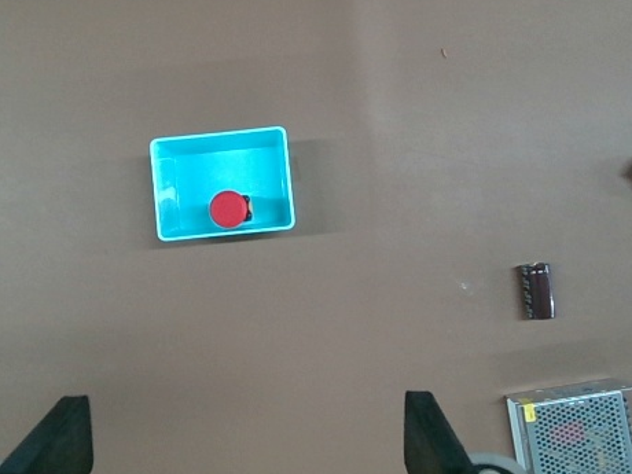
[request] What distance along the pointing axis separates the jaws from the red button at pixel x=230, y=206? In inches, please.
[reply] 15
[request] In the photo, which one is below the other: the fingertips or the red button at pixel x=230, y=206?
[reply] the fingertips
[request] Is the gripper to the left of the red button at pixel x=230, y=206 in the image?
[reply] no
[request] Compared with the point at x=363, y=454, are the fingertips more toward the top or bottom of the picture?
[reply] top
